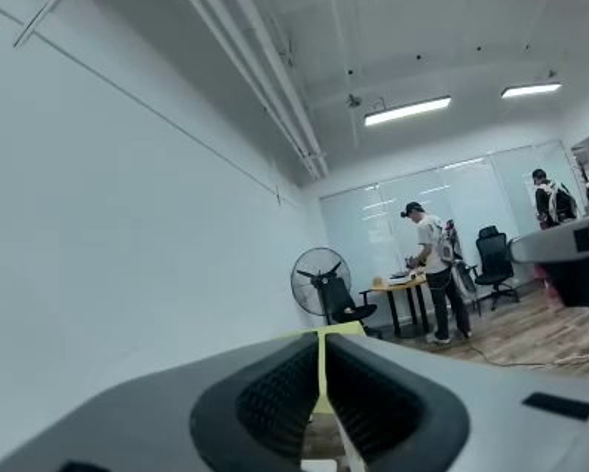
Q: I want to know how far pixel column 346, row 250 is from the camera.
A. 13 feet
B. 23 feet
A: A
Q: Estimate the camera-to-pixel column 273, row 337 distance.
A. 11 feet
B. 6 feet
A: B
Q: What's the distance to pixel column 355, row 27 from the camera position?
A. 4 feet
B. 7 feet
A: B
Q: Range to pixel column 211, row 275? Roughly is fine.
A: 4 feet
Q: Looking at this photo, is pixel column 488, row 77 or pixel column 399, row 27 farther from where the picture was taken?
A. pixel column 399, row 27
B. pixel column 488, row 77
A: B
